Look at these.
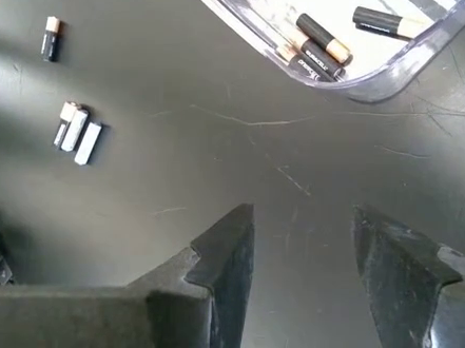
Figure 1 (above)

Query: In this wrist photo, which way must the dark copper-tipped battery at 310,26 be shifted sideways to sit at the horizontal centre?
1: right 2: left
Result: 2
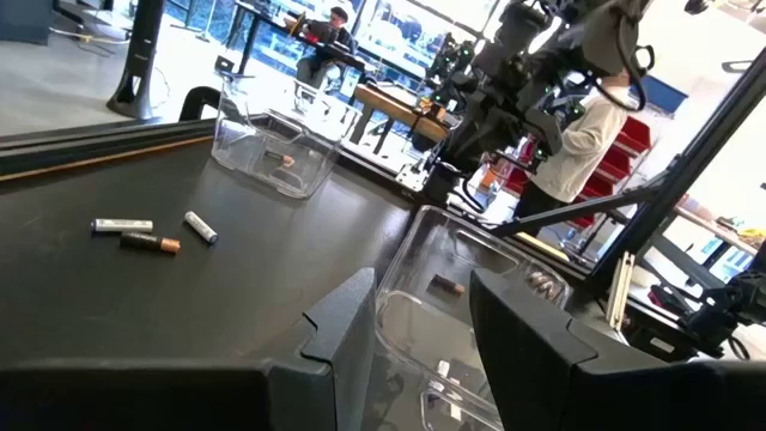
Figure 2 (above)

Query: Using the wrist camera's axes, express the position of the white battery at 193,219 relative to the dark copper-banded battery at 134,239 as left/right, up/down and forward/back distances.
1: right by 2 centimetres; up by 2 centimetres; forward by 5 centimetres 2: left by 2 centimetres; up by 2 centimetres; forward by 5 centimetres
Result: 1
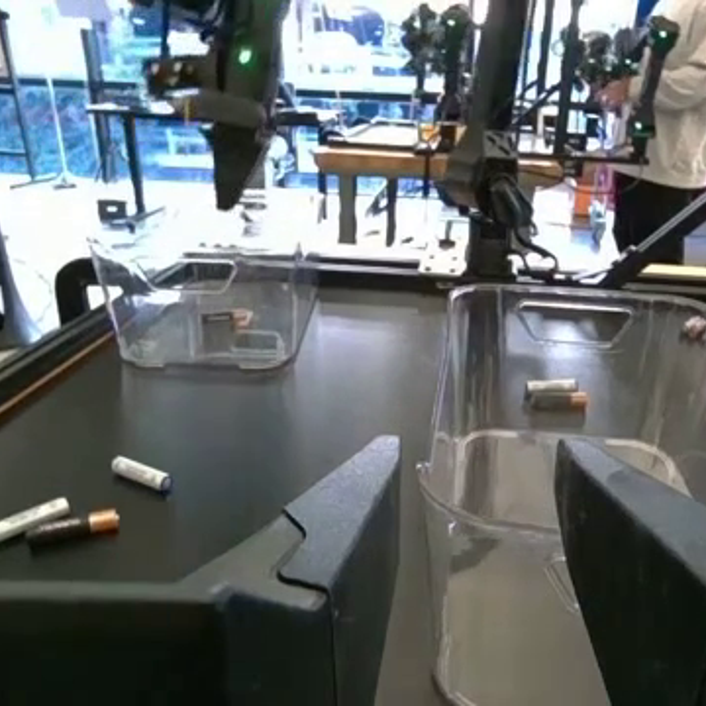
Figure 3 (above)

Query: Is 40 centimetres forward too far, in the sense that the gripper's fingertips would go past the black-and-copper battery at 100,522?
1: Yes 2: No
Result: 1
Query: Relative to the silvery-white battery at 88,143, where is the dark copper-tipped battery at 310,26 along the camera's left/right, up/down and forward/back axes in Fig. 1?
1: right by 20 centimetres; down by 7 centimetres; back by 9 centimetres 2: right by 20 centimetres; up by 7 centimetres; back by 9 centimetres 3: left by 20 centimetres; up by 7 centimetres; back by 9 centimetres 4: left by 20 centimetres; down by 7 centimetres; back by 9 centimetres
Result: 2
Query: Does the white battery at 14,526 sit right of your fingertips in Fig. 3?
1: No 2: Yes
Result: 1
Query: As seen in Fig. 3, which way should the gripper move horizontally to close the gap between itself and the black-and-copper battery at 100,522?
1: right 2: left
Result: 2
